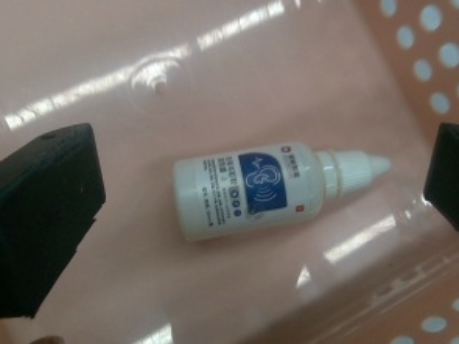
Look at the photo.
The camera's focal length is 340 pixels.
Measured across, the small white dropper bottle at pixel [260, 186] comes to 28mm.
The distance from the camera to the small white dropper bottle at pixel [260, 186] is 117mm.
